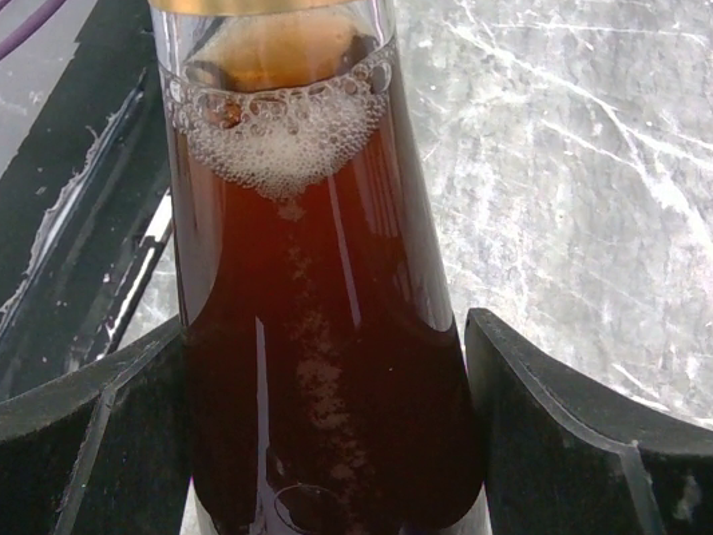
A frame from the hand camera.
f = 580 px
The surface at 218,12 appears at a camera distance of 86 mm.
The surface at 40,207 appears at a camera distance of 348 mm.
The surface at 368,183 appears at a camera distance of 96 mm.
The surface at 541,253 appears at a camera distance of 307 mm.
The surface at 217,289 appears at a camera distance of 104 mm.
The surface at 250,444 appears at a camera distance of 109 mm.
